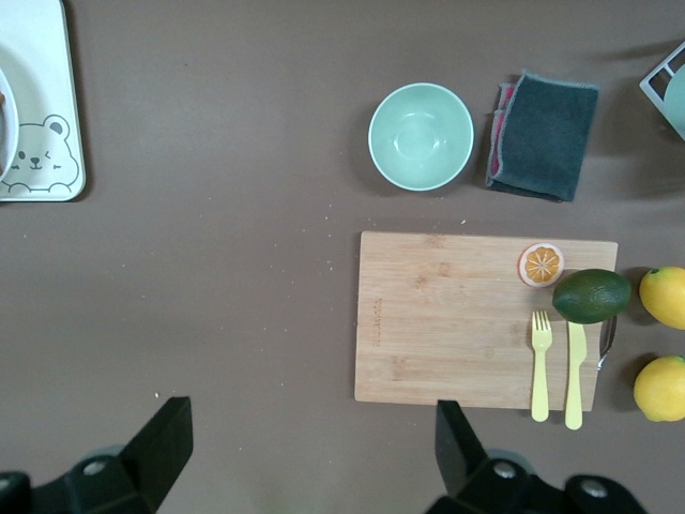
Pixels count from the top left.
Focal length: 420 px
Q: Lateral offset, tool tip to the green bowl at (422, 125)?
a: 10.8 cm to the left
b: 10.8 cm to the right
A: b
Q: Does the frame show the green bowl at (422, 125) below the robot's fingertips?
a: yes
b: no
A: b
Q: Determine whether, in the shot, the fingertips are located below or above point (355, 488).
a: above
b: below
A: a
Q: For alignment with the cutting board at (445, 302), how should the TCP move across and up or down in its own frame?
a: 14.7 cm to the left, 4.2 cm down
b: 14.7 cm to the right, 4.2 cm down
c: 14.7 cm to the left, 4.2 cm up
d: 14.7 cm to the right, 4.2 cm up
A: b
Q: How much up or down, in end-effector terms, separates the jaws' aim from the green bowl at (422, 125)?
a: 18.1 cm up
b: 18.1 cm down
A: a
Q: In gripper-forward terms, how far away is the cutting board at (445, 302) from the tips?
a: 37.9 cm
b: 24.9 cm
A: a
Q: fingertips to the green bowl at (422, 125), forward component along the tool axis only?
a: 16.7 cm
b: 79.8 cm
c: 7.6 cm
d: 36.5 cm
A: d
